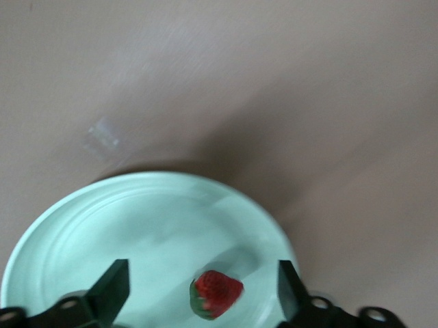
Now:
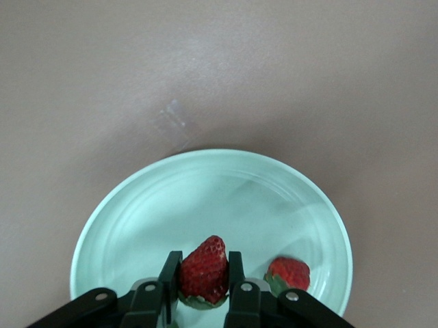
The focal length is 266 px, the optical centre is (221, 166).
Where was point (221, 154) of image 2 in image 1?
[150, 176]
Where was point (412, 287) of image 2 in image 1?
[363, 289]
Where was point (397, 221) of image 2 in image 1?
[347, 228]
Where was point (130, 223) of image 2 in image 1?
[67, 245]
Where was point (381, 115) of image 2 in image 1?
[325, 124]
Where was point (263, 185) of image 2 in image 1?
[202, 202]
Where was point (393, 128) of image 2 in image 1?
[338, 136]
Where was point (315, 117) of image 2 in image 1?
[256, 129]
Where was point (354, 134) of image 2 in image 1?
[297, 144]
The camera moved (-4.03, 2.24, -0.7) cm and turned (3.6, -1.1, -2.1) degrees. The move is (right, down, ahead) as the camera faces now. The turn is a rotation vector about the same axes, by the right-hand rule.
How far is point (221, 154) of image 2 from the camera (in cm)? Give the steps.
Same point in image 1: (150, 176)
Lens distortion: small
Without the rotation = (150, 176) rotated by (-3.6, 1.1, 2.1) degrees = (155, 190)
Disparity in x = 155 - 221 = -66 px
Pixels from centre = 155 - 221 = -66 px
Depth = (focal length * move right - pixels from centre * move ahead) / disparity = (266 * (-4.03) - (-66) * (-0.7)) / (-66) = (-1071.98 - 46.2) / (-66) = -1118.18 / (-66) = 16.9 cm
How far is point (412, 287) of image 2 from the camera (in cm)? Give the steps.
Same point in image 1: (363, 289)
Lens distortion: small
Without the rotation = (363, 289) rotated by (-3.6, 1.1, 2.1) degrees = (369, 317)
Disparity in x = 369 - 412 = -43 px
Pixels from centre = 369 - 221 = 148 px
Depth = (focal length * move right - pixels from centre * move ahead) / disparity = (266 * (-4.03) - 148 * (-0.7)) / (-43) = (-1071.98 - (-103.6)) / (-43) = -968.38 / (-43) = 22.5 cm
